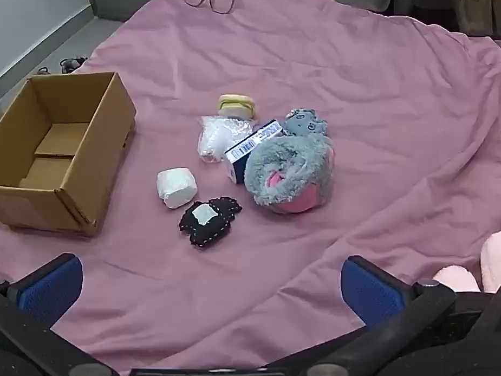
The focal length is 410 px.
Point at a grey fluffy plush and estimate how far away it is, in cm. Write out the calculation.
Position in the image: (301, 158)
Endpoints: (245, 172), (330, 168)
Apparent size = sqrt((330 - 245)**2 + (172 - 168)**2) = 85 px
True size ~ 8.9 cm
Distance = focal length * true size / apparent size = 410 * 8.9 / 85 = 42.9 cm
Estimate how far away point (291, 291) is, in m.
0.367
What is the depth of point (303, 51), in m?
0.643
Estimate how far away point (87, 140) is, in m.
0.451
